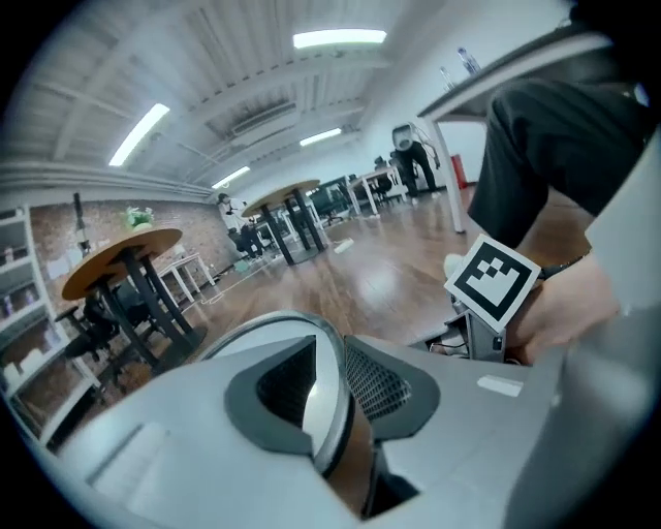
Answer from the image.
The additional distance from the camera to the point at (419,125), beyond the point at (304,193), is 0.35 m.
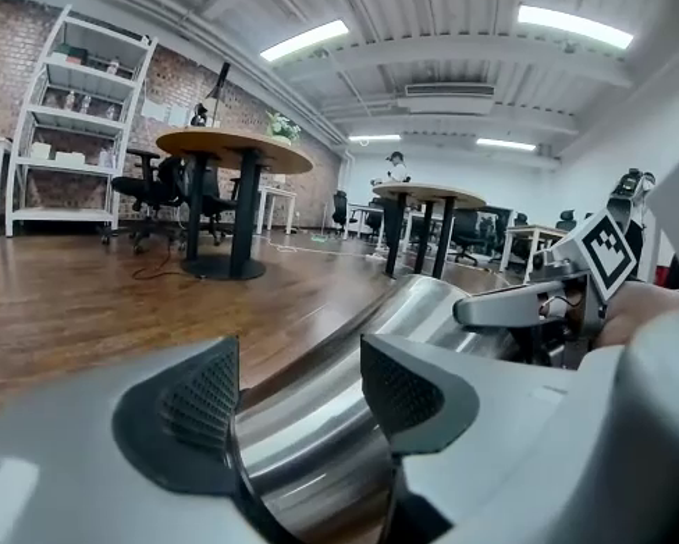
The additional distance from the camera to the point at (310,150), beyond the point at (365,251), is 1.43 m.
